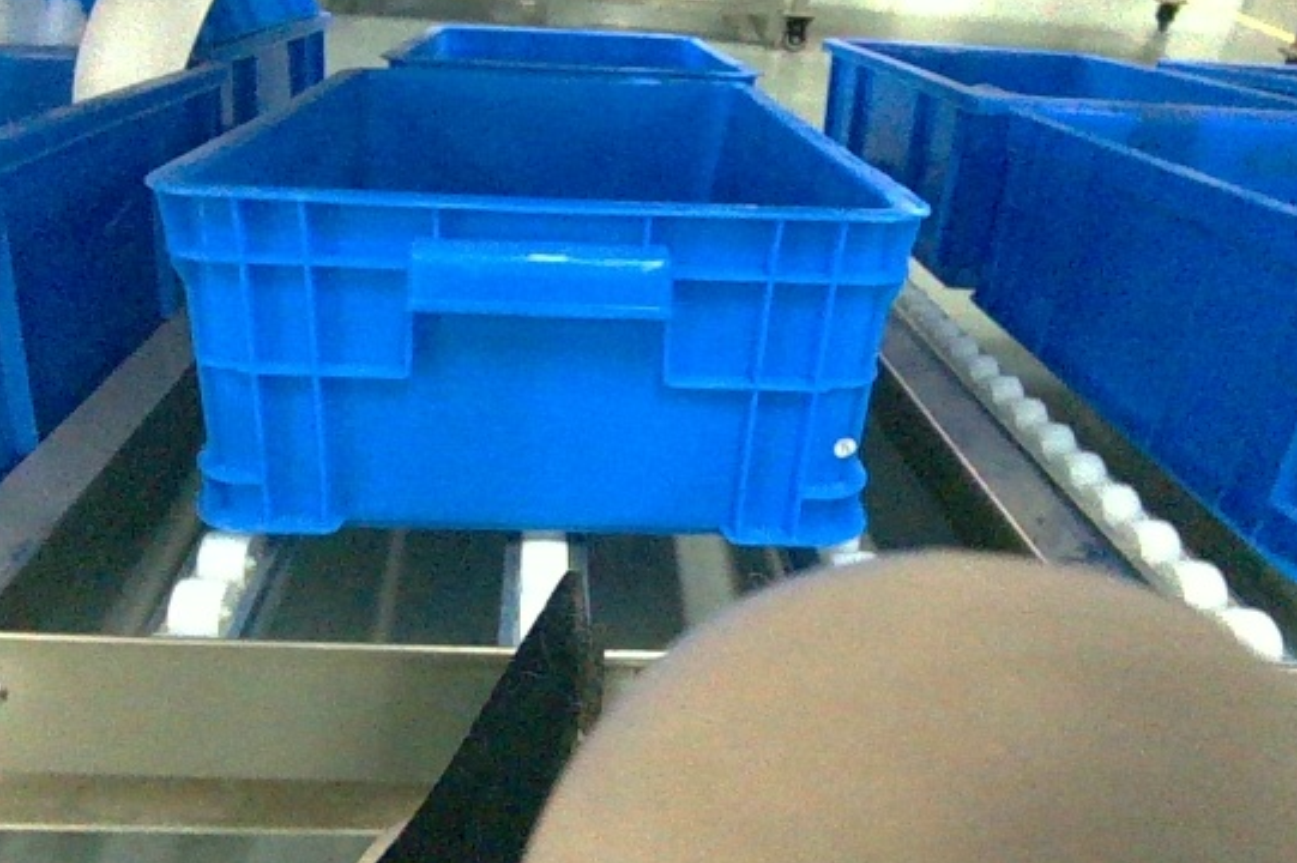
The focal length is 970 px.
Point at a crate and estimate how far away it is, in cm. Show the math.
Pixel: (531, 293)
Opposite edges: (185, 293), (890, 309)
Span in pixels = √((890 − 185)² + (309 − 293)²) = 705 px
Real span ≈ 28.7 cm
Depth = focal length × real span ÷ span in pixels = 970 × 28.7 ÷ 705 = 39.5 cm
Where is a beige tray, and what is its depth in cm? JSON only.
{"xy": [950, 746], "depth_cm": 6.1}
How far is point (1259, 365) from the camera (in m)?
0.476
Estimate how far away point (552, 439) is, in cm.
42.3
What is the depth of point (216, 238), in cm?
37.6
